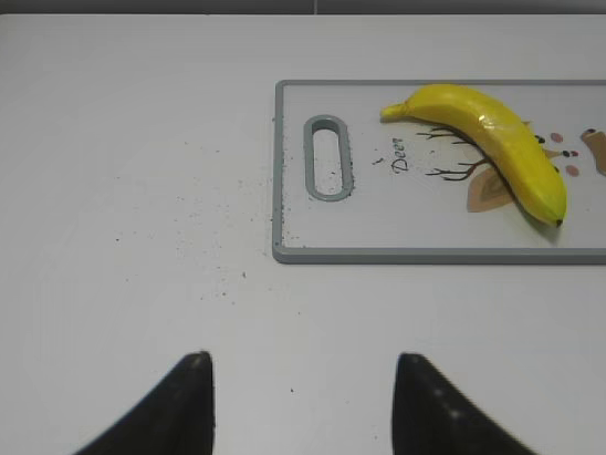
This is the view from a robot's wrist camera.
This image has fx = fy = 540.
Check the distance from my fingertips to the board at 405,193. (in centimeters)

35.3 centimeters

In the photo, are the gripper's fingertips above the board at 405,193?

no

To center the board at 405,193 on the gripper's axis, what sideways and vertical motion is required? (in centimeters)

right by 8.9 centimeters; down by 4.1 centimeters

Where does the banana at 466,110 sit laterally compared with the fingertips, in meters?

right by 0.145 meters

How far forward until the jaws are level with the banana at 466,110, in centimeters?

38.4 centimeters

